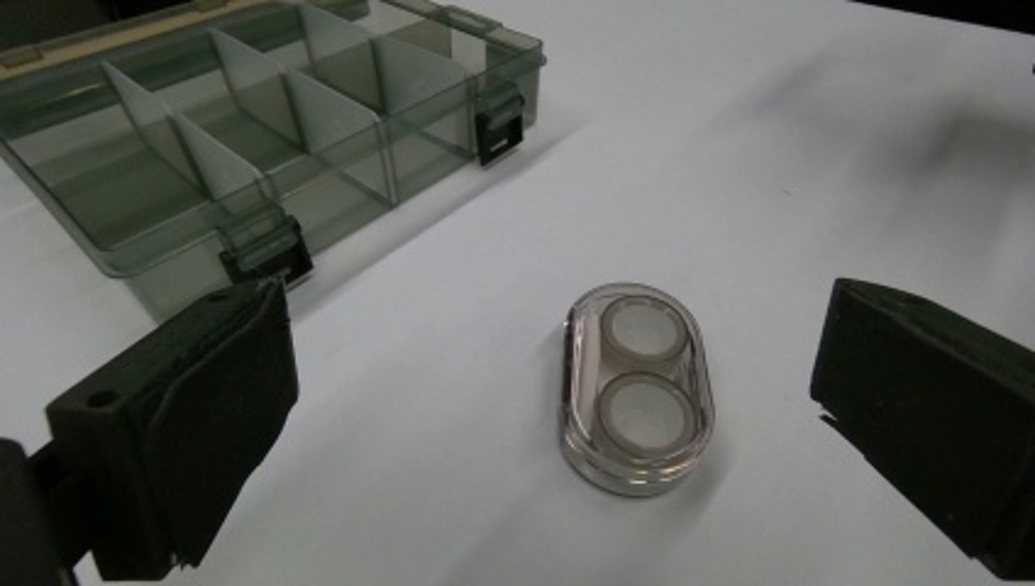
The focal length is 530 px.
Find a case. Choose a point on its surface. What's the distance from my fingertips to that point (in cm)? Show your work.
Where the fingertips would meet: pixel (565, 302), depth ≈ 11.2 cm
Case: pixel (289, 120), depth ≈ 23.7 cm
Forward = object depth - fingertip depth = 23.7 - 11.2 = 12.5 cm
Right of the fingertips ≈ -11.3 cm
Down from the fingertips ≈ -8.0 cm
Total distance = √(forward² + right² + down²) = √(12.5² + (-11.3)² + (-8.0)²) = 18.7 cm
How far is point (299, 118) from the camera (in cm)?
23.4
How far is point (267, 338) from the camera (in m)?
0.081
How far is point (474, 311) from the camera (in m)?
0.186
